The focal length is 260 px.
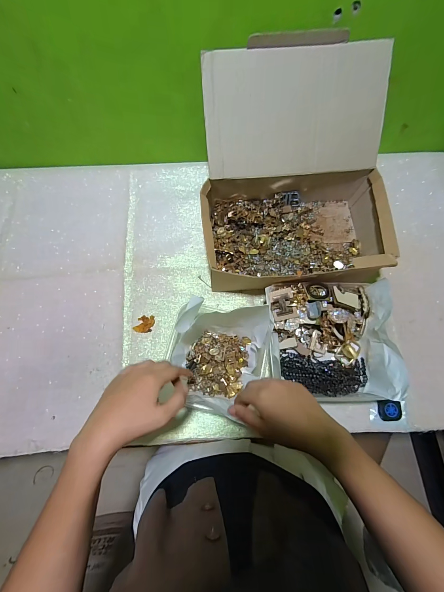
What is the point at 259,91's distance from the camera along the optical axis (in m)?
0.457

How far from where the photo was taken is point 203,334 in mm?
496

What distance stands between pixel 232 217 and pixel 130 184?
260 mm

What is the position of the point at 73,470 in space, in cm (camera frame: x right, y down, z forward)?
(-14.6, 17.2, 25.9)

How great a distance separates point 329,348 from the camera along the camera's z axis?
0.496 m

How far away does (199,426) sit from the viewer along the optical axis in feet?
1.509

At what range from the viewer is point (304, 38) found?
41.3 cm

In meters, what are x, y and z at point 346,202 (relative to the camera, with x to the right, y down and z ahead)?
(0.279, -0.209, 0.591)

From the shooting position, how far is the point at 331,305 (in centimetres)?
46.2

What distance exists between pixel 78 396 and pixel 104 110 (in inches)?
21.99

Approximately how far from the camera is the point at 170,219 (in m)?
0.588

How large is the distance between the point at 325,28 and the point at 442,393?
0.638m

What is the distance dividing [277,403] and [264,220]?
38.3cm

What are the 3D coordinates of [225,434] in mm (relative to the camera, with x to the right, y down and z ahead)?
(6, 238, 453)

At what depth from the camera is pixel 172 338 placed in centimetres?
44.3

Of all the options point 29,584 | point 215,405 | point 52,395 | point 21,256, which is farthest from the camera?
point 21,256

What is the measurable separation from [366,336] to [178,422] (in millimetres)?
369

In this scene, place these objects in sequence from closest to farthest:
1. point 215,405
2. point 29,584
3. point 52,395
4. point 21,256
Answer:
point 29,584 < point 215,405 < point 52,395 < point 21,256

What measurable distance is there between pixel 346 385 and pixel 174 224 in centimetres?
46.2

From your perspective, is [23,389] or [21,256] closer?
[23,389]

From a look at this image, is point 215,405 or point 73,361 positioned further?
point 73,361

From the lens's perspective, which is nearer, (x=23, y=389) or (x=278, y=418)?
(x=278, y=418)

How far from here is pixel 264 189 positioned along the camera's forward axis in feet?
1.765
